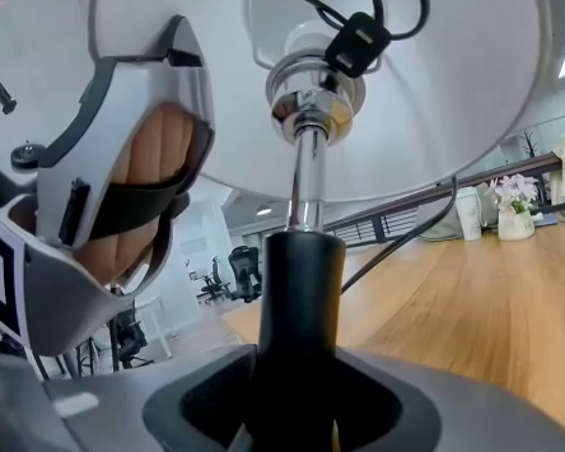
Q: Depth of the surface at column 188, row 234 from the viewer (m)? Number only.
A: 4.038
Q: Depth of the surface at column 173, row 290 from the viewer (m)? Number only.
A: 3.244
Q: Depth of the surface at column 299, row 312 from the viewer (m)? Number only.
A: 0.077
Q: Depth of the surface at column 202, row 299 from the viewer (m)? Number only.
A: 3.978
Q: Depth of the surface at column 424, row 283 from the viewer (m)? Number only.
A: 0.375
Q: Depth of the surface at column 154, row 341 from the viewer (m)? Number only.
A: 2.292
